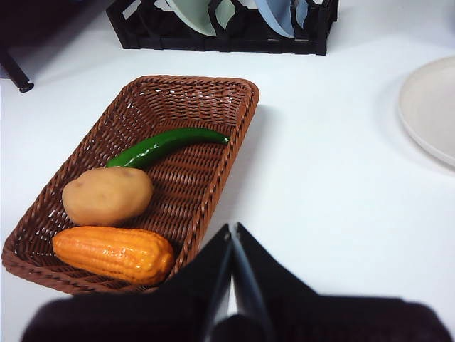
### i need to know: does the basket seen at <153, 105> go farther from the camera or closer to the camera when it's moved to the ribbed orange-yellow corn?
closer

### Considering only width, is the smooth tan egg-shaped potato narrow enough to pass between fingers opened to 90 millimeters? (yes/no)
Yes.

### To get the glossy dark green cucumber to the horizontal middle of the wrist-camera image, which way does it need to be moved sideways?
right

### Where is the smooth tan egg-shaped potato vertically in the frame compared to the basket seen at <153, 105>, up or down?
down

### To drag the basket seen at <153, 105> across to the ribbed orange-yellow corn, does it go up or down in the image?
down

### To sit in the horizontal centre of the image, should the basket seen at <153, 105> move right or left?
right

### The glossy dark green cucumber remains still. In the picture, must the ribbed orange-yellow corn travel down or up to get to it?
up

